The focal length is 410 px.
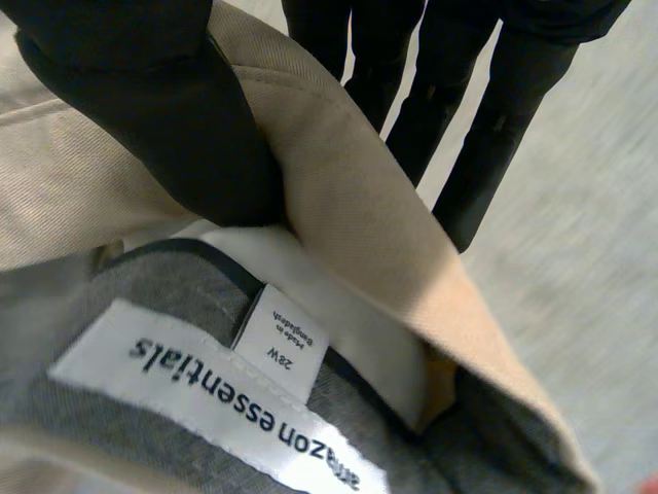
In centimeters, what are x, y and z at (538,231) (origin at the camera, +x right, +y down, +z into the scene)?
(28.9, -1.7, 54.8)

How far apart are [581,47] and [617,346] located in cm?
38.7

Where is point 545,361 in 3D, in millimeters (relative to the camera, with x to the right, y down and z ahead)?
(307, 165, 561)

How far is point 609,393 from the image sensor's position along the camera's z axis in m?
0.54

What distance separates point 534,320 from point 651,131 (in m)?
0.28

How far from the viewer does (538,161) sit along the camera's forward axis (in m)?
0.54

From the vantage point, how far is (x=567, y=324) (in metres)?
0.55

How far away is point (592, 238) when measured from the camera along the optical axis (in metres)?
0.52

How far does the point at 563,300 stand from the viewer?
54.4 cm

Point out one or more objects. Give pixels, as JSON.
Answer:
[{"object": "white label", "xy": [207, 391]}, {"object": "tan waistband", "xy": [339, 197]}]

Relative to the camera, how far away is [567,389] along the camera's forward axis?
554mm

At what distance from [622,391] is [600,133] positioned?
1.109 ft

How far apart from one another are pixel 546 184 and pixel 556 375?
0.863 ft

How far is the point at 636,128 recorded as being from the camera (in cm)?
49.4

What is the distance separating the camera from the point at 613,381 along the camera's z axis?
1.744ft
